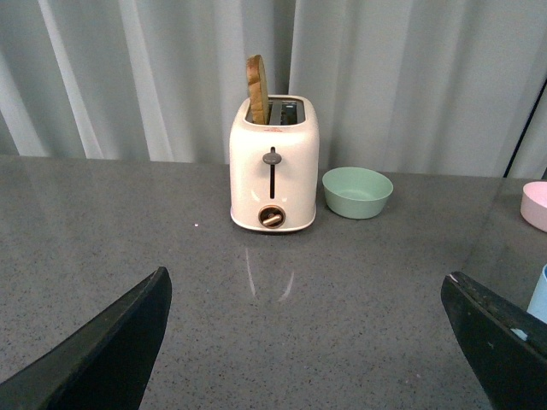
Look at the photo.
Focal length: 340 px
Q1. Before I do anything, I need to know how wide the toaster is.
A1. Around 12.2cm

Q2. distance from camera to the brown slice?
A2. Around 48.6cm

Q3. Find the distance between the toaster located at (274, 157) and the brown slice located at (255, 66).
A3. Around 14.9cm

